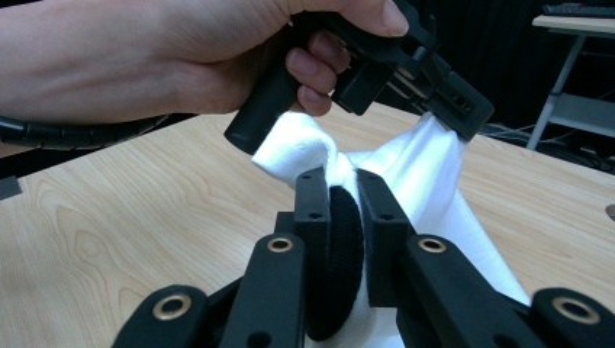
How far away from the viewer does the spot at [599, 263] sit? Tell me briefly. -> Looks like 27.3cm.
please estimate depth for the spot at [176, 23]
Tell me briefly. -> Roughly 13.0cm.
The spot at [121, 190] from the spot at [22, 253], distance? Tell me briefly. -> roughly 10.3cm
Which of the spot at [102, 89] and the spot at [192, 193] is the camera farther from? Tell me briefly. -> I think the spot at [192, 193].
